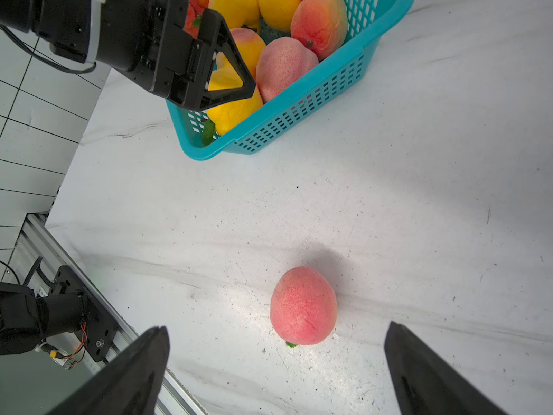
### Is point column 122, row 293 further back in the scene than point column 529, row 307? True or false?
True

### How far is point column 264, row 69 away from point column 524, row 50?
Roughly 0.275 m

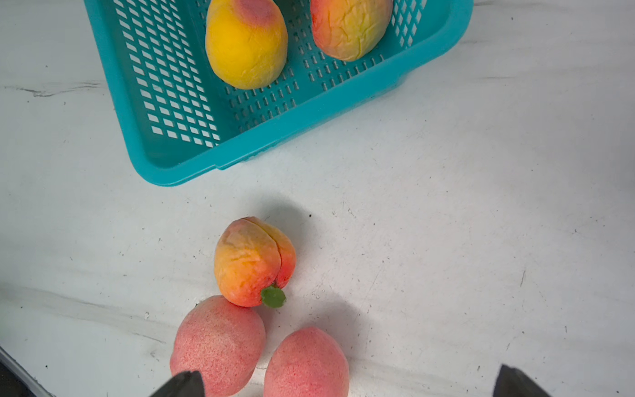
### Is point column 154, row 228 further back in the scene than point column 508, row 219? True or false?
True

### How far is point column 2, row 14 away from point column 508, row 219?
Roughly 0.656 m

